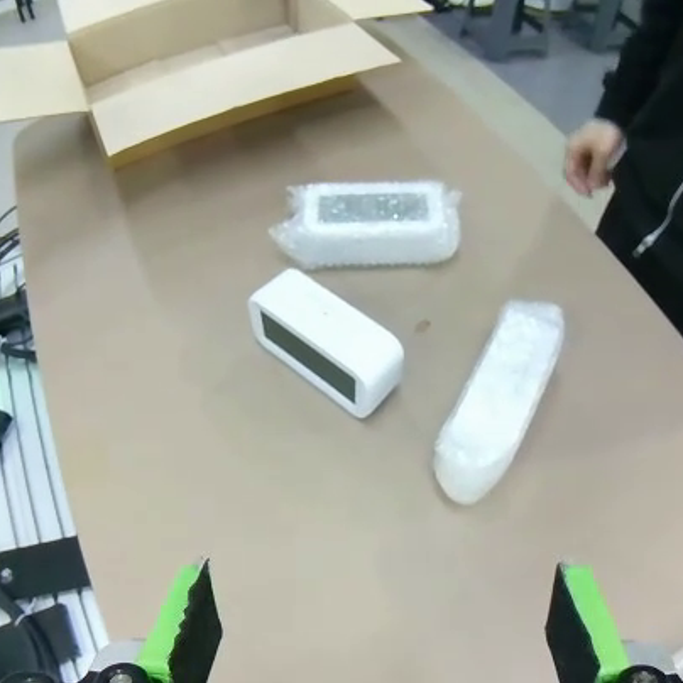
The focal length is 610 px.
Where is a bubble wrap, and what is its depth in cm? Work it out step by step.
Pixel: (482, 431)
Edge pixels: (467, 384), (531, 416)
Size in the image = sqrt((531 - 467)**2 + (416 - 384)**2) = 72 px
True size ~ 5.3 cm
Depth = focal length * true size / size in the image = 610 * 5.3 / 72 = 44.9 cm
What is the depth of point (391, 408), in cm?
52.7
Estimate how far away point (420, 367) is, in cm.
54.7
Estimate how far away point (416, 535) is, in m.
0.47
